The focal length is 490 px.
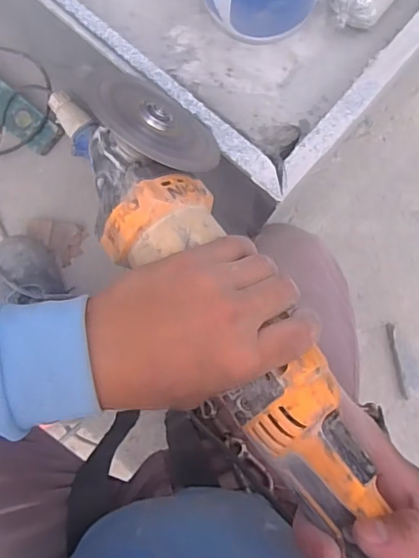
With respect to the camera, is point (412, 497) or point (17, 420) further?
point (412, 497)

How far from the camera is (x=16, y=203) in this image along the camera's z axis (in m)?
0.821

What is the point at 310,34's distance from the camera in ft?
1.341

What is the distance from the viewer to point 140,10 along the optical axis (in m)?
0.418

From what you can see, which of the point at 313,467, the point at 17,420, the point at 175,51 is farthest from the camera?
the point at 175,51

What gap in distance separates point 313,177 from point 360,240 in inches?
5.10

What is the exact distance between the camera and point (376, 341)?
0.809 metres

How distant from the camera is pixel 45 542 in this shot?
424 millimetres

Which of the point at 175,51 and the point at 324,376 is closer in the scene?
the point at 324,376

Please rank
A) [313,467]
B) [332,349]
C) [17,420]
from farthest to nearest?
[332,349] > [313,467] > [17,420]

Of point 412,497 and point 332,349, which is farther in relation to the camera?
point 332,349

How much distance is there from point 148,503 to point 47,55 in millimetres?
677

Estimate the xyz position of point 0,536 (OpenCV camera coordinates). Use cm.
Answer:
(-16.3, 19.8, 40.4)

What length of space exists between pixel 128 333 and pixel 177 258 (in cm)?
5.1

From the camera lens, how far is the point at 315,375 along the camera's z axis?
278 millimetres

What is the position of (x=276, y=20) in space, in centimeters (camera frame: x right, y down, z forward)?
(5.4, -21.0, 37.7)

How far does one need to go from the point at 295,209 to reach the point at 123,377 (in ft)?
2.018

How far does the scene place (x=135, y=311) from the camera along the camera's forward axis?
0.259m

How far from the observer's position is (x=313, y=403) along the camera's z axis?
0.896ft

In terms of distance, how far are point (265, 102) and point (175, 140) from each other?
119 millimetres

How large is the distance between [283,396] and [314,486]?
0.052m

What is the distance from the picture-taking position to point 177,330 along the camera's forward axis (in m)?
0.255

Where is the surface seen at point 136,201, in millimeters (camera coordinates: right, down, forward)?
(-47, -50, 309)
